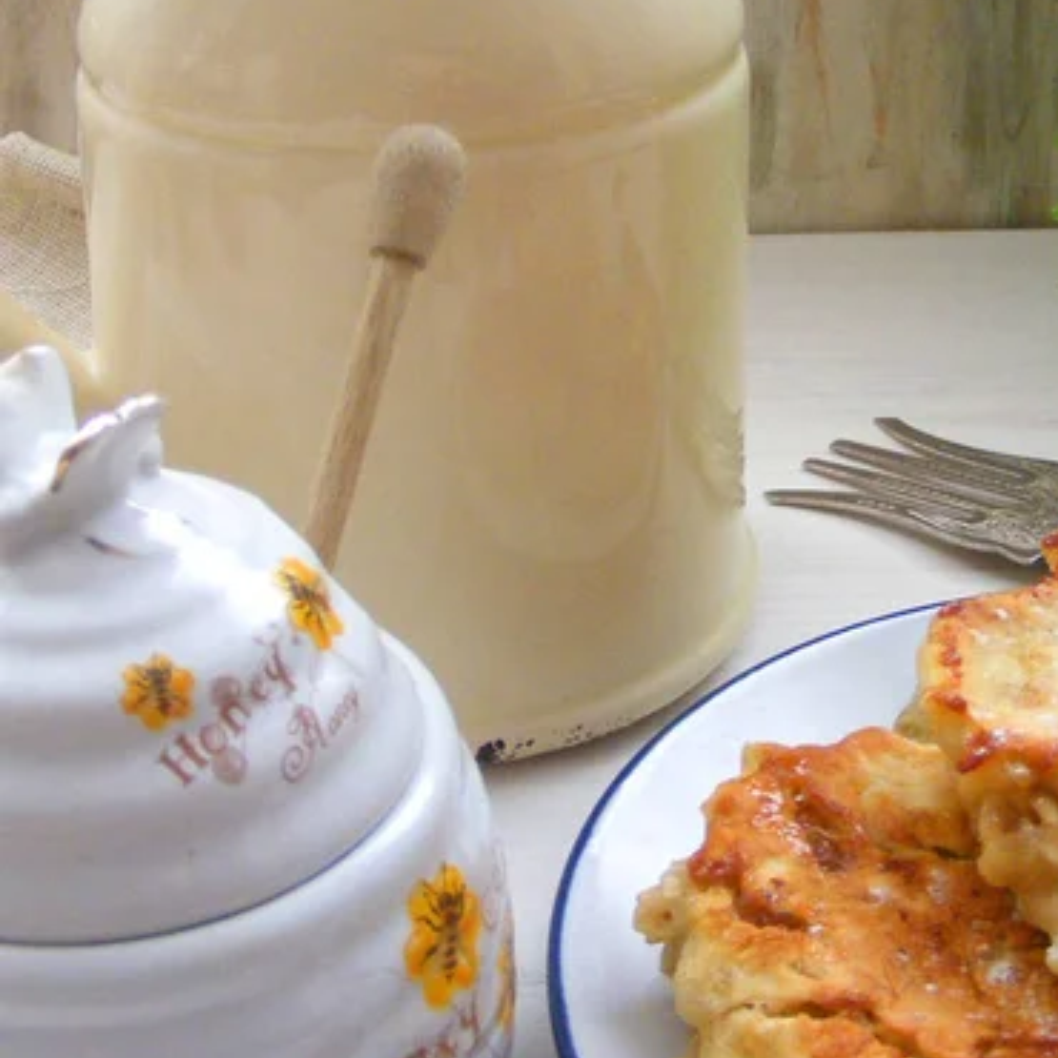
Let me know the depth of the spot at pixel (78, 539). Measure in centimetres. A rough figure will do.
42cm.
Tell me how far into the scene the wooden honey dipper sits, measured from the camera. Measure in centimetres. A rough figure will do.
47cm.
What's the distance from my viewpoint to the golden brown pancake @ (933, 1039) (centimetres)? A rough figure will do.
44cm.
